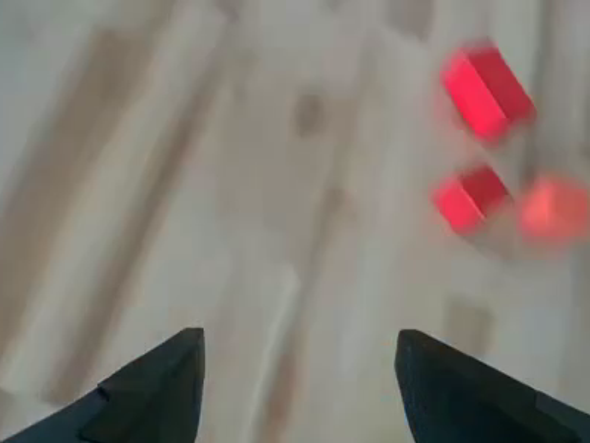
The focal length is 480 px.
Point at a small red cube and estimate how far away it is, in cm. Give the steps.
Location: (471, 194)
Edges: (455, 176), (486, 216)
Size in pixels = √((486 − 455)² + (216 − 176)²) = 51 px
Real size ≈ 3.0 cm
Depth = focal length × real size ÷ size in pixels = 480 × 3.0 ÷ 51 = 28.2 cm
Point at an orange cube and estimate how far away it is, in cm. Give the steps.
Location: (555, 214)
Edges: (556, 174), (556, 242)
Size in pixels = 242 − 174 = 68 px
Real size ≈ 4.5 cm
Depth = focal length × real size ÷ size in pixels = 480 × 4.5 ÷ 68 = 31.8 cm
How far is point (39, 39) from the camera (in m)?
0.302
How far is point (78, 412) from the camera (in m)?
0.067
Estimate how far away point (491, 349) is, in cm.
29.4
